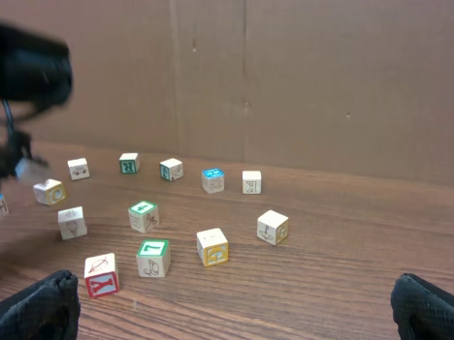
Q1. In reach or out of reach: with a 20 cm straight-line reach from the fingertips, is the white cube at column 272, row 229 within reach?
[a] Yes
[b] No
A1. b

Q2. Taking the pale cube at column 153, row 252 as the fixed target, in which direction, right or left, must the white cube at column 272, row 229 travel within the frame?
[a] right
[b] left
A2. b

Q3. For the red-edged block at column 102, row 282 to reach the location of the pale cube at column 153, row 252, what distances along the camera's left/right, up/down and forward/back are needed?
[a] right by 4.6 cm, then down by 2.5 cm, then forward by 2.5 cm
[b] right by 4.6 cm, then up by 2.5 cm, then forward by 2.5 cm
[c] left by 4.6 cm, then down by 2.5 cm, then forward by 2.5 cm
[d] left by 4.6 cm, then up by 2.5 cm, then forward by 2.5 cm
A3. b

